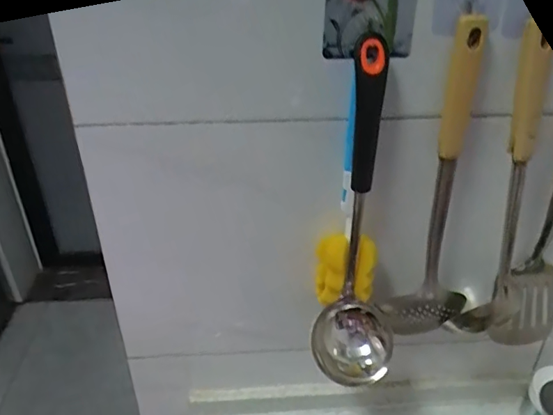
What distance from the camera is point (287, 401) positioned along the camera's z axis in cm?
65.9

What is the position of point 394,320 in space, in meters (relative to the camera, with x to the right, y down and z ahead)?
(0.125, 0.120, 0.538)

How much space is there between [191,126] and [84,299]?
1.770m

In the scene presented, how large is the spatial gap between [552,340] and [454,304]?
0.202 meters

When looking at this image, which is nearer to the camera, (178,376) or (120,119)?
(120,119)

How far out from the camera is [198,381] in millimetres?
647

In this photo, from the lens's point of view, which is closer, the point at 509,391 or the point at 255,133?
the point at 255,133

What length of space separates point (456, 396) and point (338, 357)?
0.261 m

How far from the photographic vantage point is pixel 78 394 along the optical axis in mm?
1590

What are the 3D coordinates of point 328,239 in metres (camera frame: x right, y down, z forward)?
(0.052, 0.033, 0.508)

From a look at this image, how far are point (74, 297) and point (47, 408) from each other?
0.567 metres

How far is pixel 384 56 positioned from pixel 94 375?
155.6cm

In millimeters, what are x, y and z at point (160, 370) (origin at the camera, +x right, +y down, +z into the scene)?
(-143, 201, 626)

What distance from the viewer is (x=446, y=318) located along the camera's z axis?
539 mm

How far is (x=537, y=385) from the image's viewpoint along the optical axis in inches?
24.53

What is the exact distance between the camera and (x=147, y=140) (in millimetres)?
486

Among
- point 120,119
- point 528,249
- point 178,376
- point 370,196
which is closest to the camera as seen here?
point 120,119

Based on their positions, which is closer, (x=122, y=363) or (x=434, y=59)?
(x=434, y=59)

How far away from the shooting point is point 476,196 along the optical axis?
50.9 centimetres

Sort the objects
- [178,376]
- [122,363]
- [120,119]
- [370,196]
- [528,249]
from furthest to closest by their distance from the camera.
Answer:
[122,363], [178,376], [528,249], [370,196], [120,119]

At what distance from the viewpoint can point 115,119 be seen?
1.389ft

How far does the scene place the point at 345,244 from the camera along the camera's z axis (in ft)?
1.641

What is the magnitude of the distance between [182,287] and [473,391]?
41.9 centimetres
